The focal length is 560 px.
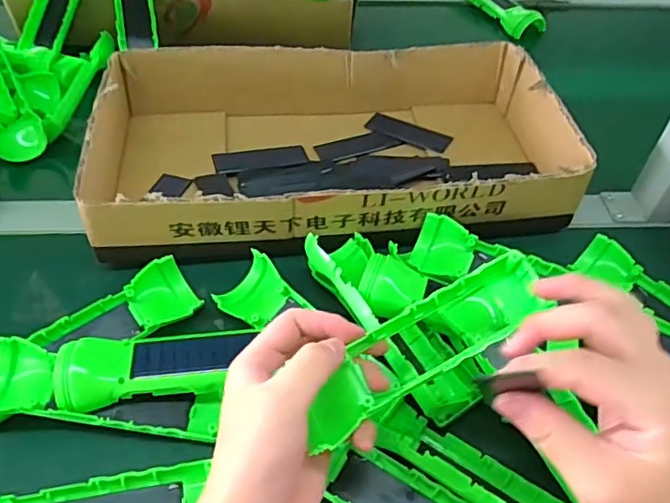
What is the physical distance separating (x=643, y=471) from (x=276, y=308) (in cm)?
26.3

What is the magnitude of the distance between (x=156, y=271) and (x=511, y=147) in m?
0.38

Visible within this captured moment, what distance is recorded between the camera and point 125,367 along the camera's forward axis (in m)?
0.37

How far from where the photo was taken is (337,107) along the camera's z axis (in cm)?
62.0

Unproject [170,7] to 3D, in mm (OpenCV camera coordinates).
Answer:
(-194, -289, 668)

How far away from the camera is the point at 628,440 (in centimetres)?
24.9

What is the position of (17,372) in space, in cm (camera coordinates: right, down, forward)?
(-21.8, 8.3, 39.0)

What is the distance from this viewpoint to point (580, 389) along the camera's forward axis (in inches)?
9.98

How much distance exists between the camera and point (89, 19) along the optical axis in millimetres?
669

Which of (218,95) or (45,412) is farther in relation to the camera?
(218,95)

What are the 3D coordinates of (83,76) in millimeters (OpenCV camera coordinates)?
(-279, -194, 626)

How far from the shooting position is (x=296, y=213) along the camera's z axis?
43.5cm

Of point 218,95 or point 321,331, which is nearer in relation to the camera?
point 321,331

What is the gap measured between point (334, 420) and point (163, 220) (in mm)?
207

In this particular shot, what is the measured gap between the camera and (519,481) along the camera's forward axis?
356mm

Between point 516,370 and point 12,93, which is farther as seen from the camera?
point 12,93

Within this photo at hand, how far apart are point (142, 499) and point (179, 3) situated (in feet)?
1.80

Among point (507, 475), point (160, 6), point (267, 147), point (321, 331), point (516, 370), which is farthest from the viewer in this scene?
point (160, 6)

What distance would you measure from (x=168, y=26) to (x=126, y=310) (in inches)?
15.87

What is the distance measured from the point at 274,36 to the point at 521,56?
29.7 centimetres

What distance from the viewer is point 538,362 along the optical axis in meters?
0.26

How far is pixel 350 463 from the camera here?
0.36 meters

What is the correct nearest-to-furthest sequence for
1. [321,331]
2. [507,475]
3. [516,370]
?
1. [516,370]
2. [321,331]
3. [507,475]
